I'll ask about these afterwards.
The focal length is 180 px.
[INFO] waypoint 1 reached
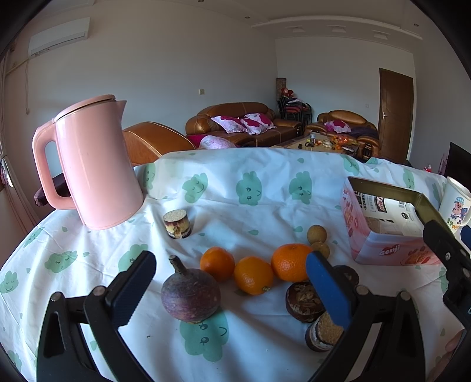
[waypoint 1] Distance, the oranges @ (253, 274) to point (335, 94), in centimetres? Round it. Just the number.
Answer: 454
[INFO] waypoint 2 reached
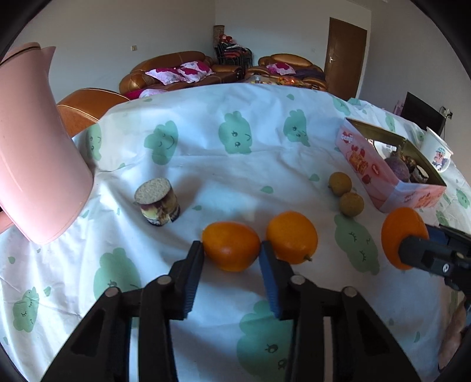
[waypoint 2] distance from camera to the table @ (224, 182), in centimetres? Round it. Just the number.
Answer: 18
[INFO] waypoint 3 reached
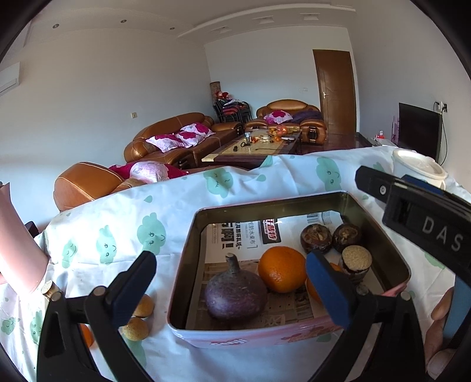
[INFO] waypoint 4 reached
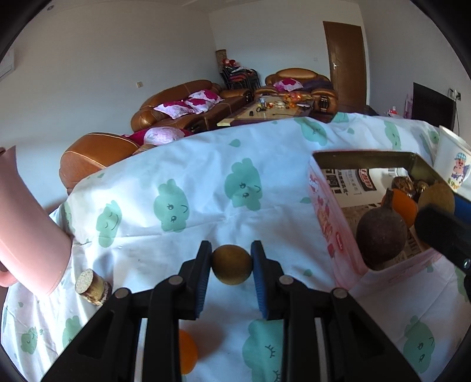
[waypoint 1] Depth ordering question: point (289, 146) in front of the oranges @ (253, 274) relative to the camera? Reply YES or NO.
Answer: NO
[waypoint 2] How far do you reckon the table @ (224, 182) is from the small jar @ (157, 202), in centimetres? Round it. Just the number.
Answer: 7
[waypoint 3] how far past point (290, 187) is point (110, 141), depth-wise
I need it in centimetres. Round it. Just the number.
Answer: 177
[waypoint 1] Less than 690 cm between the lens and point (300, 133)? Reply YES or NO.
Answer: YES
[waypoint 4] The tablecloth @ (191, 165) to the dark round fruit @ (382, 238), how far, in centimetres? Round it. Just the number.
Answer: 21
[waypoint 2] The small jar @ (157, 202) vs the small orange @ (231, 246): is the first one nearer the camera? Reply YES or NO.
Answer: NO
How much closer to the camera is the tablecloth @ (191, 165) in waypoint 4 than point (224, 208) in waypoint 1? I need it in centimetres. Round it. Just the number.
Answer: 7
